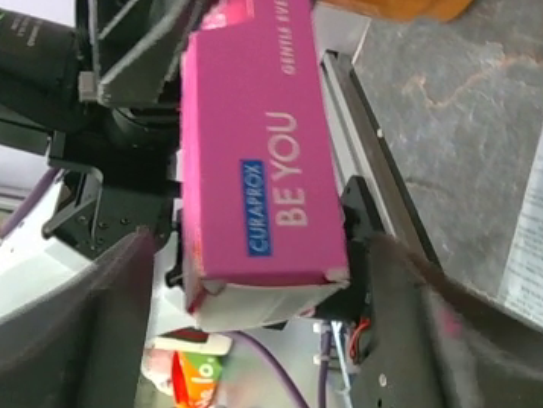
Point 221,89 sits 136 millimeters from the camera.
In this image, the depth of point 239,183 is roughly 128 millimeters.
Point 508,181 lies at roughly 329 millimeters from the camera.
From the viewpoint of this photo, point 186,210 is 137 millimeters away.
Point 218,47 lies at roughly 140 millimeters from the camera.
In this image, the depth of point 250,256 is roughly 123 millimeters.
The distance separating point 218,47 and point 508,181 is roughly 239 millimeters.
